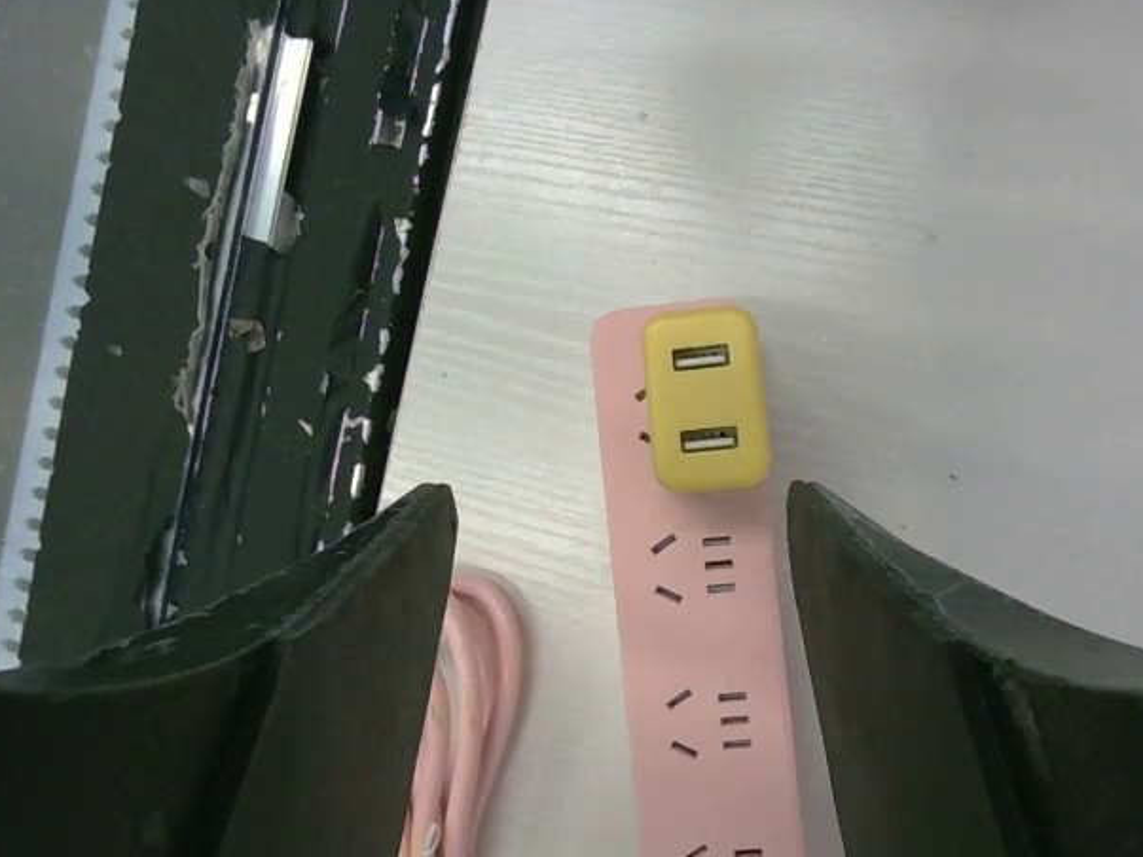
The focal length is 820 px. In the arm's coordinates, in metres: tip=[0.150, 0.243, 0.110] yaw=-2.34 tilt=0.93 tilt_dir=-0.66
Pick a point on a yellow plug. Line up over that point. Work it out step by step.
Yellow plug: pixel (698, 344)
Spot straight below the gripper: (656, 475)
Offset right in the picture ≈ 0.014 m
Offset up in the picture ≈ 0.032 m
Picture right, in the arm's axes = (cos(yaw), sin(yaw)) = (cos(-2.34), sin(-2.34)) = (-0.696, -0.718)
Picture up, in the arm's axes = (-sin(yaw), cos(yaw)) = (0.718, -0.696)
Move = offset right × picture right + offset up × picture up = 0.014 × (-0.696, -0.718) + 0.032 × (0.718, -0.696) = (0.013, -0.032) m
Target = tip + move = (0.150, 0.243) + (0.013, -0.032) = (0.163, 0.211) m
Distance to move = √(0.013² + (-0.032)²) = 0.035 m
Lined up already (within 0.02 m)? 0.035 ≥ 0.02, so no
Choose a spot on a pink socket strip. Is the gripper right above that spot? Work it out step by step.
Pink socket strip: pixel (692, 539)
Spot straight below the gripper: (656, 475)
Offset right in the picture ≈ 0.010 m
Offset up in the picture ≈ -0.016 m
Picture right, in the arm's axes = (cos(yaw), sin(yaw)) = (cos(-2.34), sin(-2.34)) = (-0.696, -0.718)
Picture up, in the arm's axes = (-sin(yaw), cos(yaw)) = (0.718, -0.696)
Move = offset right × picture right + offset up × picture up = 0.010 × (-0.696, -0.718) + (-0.016) × (0.718, -0.696) = (-0.018, 0.004) m
Target = tip + move = (0.150, 0.243) + (-0.018, 0.004) = (0.132, 0.247) m
Distance to move = √((-0.018)² + 0.004²) = 0.018 m
Lined up (within 0.02 m)? 0.018 < 0.02, so yes
